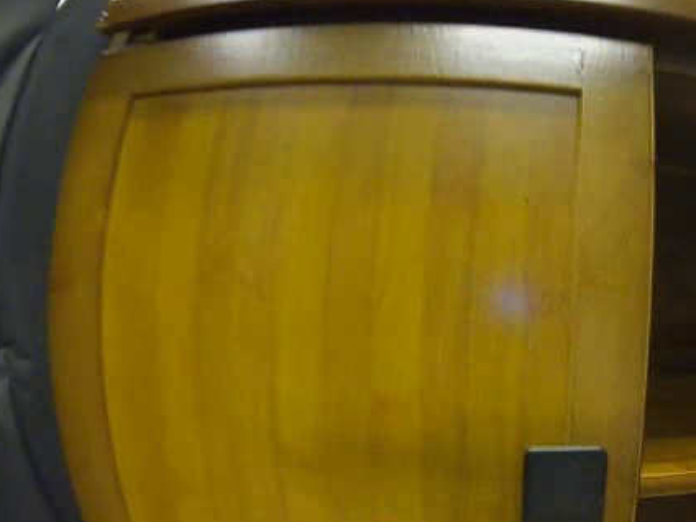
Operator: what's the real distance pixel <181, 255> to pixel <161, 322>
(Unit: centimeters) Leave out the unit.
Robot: 3.3
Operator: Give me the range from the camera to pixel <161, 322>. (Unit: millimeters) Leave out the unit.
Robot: 222
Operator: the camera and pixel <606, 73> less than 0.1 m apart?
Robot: Nope.
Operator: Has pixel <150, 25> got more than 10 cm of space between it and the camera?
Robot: Yep.
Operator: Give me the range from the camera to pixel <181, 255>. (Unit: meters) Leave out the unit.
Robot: 0.221
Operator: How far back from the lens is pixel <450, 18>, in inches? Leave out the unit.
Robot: 8.1
